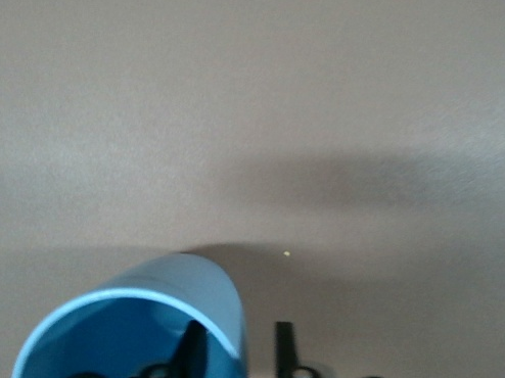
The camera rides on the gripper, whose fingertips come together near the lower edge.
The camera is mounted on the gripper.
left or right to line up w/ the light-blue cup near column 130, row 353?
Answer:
left
